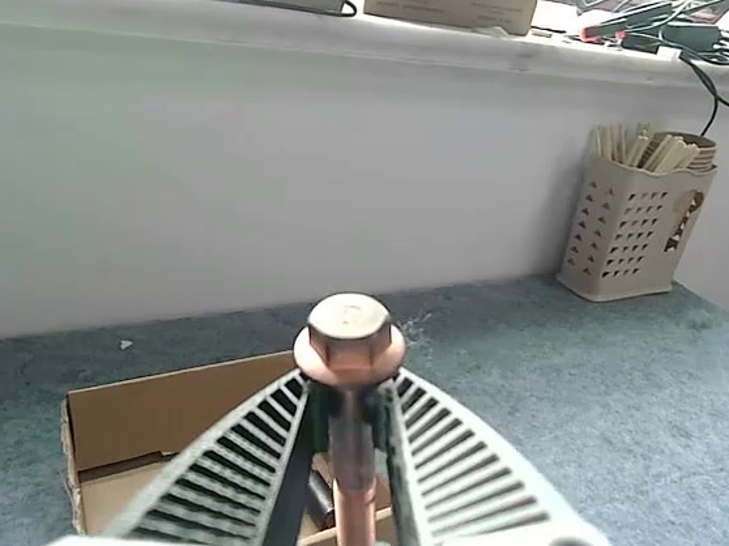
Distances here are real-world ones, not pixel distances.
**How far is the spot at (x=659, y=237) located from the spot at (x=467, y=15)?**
The spot at (x=467, y=15) lies at a distance from the spot at (x=659, y=237) of about 326 mm.

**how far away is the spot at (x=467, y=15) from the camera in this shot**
The spot at (x=467, y=15) has a depth from the camera of 516 mm.

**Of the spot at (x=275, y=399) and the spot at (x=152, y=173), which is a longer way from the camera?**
Of the pair the spot at (x=275, y=399) and the spot at (x=152, y=173), the one farther out is the spot at (x=152, y=173).

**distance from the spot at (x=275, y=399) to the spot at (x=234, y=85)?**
The actual distance between the spot at (x=275, y=399) and the spot at (x=234, y=85) is close to 394 mm.

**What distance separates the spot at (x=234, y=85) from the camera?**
The distance from the camera to the spot at (x=234, y=85) is 462 mm.

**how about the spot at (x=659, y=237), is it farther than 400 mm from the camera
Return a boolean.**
True

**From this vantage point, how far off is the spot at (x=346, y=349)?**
The camera depth at the spot at (x=346, y=349) is 113 mm.

